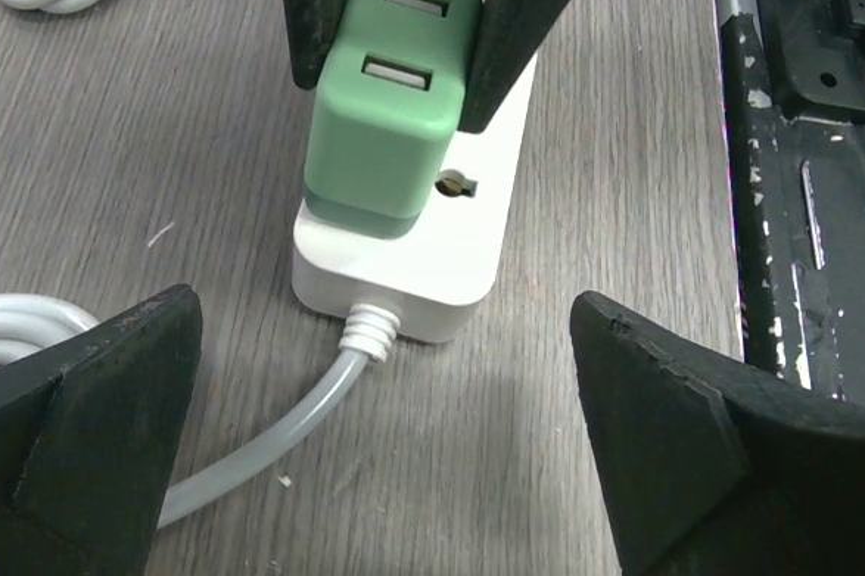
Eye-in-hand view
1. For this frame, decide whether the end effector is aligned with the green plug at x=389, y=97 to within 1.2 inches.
No.
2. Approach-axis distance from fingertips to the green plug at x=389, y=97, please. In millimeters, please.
6
